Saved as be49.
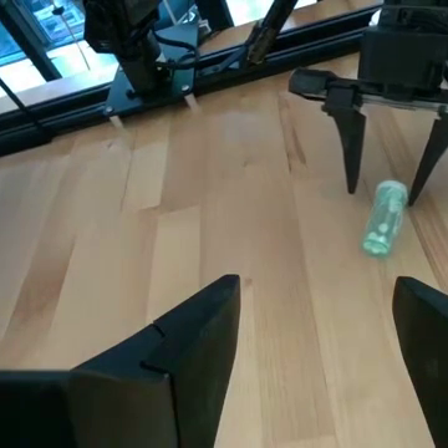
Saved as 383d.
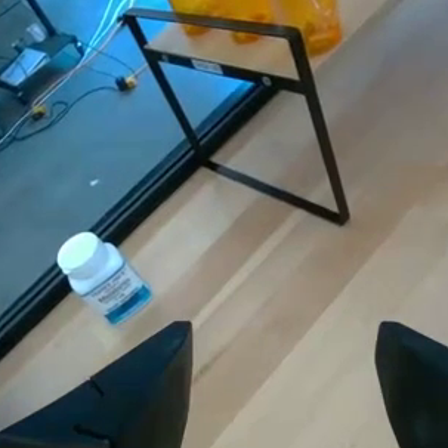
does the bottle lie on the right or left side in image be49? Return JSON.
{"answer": "right"}
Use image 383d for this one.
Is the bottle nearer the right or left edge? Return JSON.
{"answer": "left"}
